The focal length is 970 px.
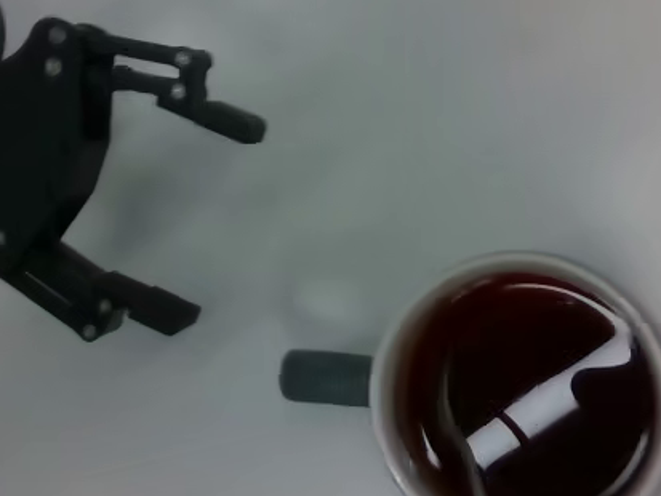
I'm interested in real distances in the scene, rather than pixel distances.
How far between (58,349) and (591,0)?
0.810 feet

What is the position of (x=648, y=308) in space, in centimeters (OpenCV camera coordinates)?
(10.8, 2.0, 33.9)

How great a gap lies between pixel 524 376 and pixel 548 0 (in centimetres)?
14.1

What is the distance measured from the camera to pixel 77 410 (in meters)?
0.386

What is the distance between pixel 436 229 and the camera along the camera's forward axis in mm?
360

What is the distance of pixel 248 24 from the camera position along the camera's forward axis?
391 mm

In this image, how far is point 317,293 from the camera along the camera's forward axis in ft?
1.207

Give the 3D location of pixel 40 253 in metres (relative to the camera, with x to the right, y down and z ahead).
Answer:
(-0.093, 0.002, 0.309)

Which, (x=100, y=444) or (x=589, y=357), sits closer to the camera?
(x=589, y=357)

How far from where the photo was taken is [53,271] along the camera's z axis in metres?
0.307

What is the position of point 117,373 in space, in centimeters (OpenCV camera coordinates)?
(-8.4, 5.0, 38.4)

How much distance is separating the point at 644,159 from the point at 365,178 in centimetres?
9.9

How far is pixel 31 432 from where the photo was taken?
39.0cm

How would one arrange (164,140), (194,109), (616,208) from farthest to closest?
(164,140) → (616,208) → (194,109)

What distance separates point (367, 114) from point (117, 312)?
0.420ft

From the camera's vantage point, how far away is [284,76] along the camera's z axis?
15.11 inches

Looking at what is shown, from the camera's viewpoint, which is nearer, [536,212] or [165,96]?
[165,96]

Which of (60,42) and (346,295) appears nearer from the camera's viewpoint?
(60,42)

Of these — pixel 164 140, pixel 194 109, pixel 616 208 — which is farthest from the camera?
pixel 164 140

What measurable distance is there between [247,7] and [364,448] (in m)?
0.181

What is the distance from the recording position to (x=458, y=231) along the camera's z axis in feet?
1.175

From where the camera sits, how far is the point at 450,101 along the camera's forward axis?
0.366 m

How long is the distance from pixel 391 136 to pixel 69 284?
135mm
